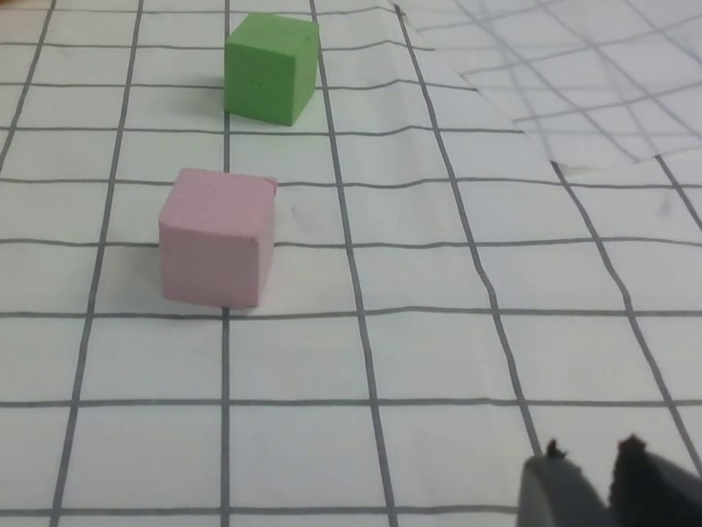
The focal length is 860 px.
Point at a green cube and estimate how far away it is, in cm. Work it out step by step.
Location: (272, 46)
Endpoints: (261, 120), (278, 16)
Apparent span = sqrt((278 - 261)^2 + (120 - 16)^2) = 105 px
Real span ≈ 4.7 cm
Depth = focal length * real span / apparent span = 860 * 4.7 / 105 = 38.5 cm
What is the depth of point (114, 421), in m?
0.266
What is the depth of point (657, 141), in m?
0.382
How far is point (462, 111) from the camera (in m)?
0.399
